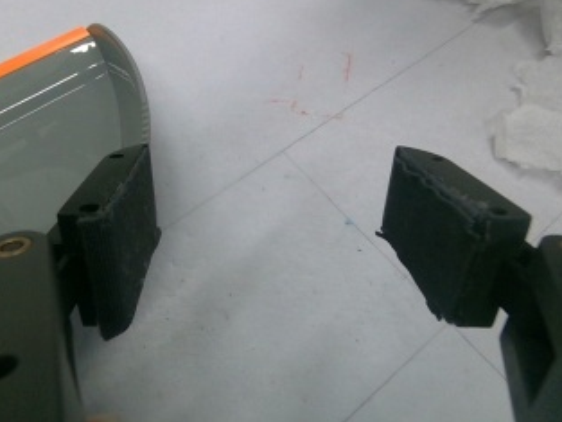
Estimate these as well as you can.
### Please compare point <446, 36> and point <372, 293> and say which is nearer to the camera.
point <372, 293>

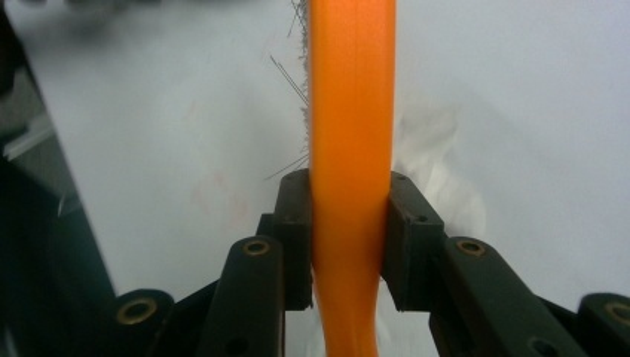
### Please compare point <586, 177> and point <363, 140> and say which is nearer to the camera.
point <363, 140>

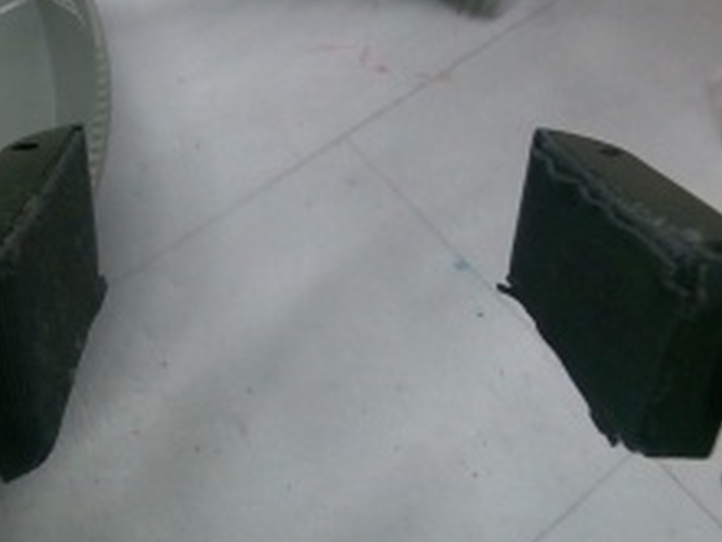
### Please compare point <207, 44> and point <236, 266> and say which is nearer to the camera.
point <236, 266>

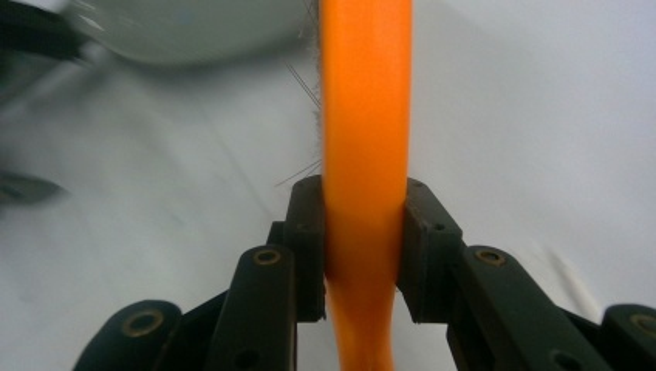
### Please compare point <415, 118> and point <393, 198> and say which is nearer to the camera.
point <393, 198>

